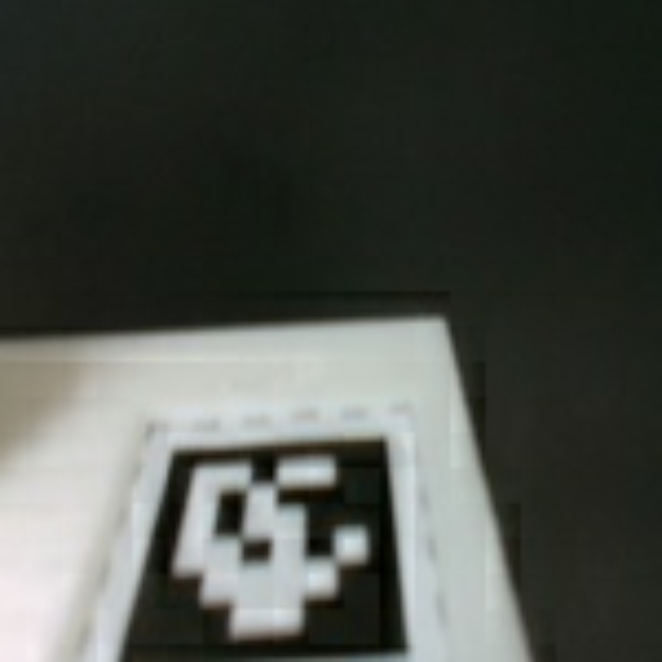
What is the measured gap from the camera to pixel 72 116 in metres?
0.128

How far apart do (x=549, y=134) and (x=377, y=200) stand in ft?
0.109

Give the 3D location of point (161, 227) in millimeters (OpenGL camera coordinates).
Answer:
(-32, 11, -132)

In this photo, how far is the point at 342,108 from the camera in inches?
5.08

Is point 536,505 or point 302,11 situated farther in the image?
point 536,505

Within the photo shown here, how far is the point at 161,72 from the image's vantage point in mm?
127

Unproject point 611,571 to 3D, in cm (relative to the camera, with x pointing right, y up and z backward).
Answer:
(6.2, -3.0, -15.1)

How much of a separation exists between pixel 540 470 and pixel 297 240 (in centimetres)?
5.8

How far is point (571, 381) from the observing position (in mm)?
142

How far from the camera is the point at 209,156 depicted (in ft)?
0.426

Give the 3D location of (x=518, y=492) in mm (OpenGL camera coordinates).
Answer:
(40, -19, -146)

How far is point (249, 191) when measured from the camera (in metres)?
0.131

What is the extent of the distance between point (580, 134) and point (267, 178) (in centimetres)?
5.9

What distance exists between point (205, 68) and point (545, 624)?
0.098 m

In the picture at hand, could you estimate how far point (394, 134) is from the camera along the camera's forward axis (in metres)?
0.131

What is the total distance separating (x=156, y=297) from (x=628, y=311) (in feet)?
0.307

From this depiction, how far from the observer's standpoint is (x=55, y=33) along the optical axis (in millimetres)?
125

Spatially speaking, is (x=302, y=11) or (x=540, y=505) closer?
(x=302, y=11)

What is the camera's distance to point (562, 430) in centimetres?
14.4

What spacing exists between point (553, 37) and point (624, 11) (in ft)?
0.043
